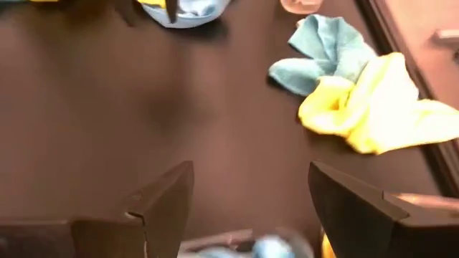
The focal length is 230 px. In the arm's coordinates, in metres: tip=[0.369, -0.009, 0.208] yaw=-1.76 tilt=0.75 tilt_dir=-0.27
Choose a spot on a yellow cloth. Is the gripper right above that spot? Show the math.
Yellow cloth: at (371, 112)
Spot straight below the gripper: (225, 205)
Error right in the picture ≈ 0.195 m
Error up in the picture ≈ 0.120 m
Picture right, in the arm's axes = (cos(yaw), sin(yaw)) = (cos(-1.76), sin(-1.76)) = (-0.188, -0.982)
Picture up, in the arm's axes = (-sin(yaw), cos(yaw)) = (0.982, -0.188)
Move = error right · picture right + error up · picture up = 0.195 · (-0.188, -0.982) + 0.120 · (0.982, -0.188) = (0.081, -0.214) m
New position = tip + move = (0.369, -0.009) + (0.081, -0.214) = (0.450, -0.223) m
Distance to move = √(0.081² + (-0.214)²) = 0.229 m
Lined up (within 0.02 m)? 0.229 ≥ 0.02, so no
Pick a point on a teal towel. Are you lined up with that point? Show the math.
Teal towel: at (325, 39)
Spot straight below the gripper: (225, 205)
Error right in the picture ≈ 0.173 m
Error up in the picture ≈ 0.283 m
Picture right, in the arm's axes = (cos(yaw), sin(yaw)) = (cos(-1.76), sin(-1.76)) = (-0.188, -0.982)
Picture up, in the arm's axes = (-sin(yaw), cos(yaw)) = (0.982, -0.188)
Move = error right · picture right + error up · picture up = 0.173 · (-0.188, -0.982) + 0.283 · (0.982, -0.188) = (0.245, -0.223) m
New position = tip + move = (0.369, -0.009) + (0.245, -0.223) = (0.614, -0.232) m
Distance to move = √(0.245² + (-0.223)²) = 0.331 m
Lined up (within 0.02 m)? 0.331 ≥ 0.02, so no
